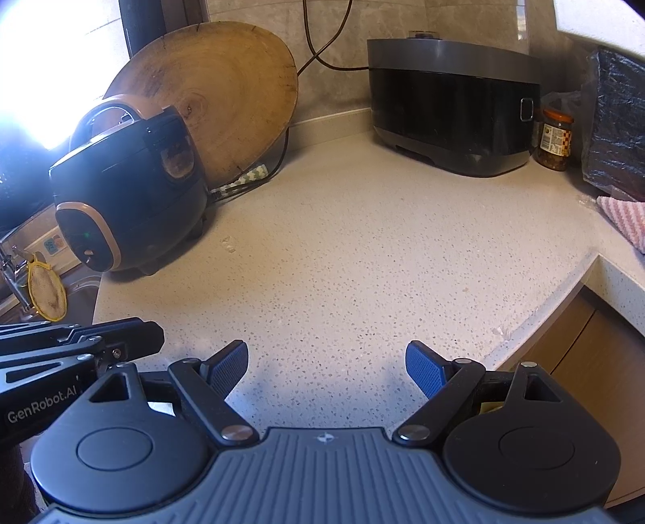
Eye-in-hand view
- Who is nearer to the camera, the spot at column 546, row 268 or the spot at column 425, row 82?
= spot at column 546, row 268
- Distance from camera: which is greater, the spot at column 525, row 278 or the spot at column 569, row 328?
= spot at column 569, row 328
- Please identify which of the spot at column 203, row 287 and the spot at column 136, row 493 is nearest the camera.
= spot at column 136, row 493
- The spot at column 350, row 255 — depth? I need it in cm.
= 31.2
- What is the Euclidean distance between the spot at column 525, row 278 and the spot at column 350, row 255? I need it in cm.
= 18.6
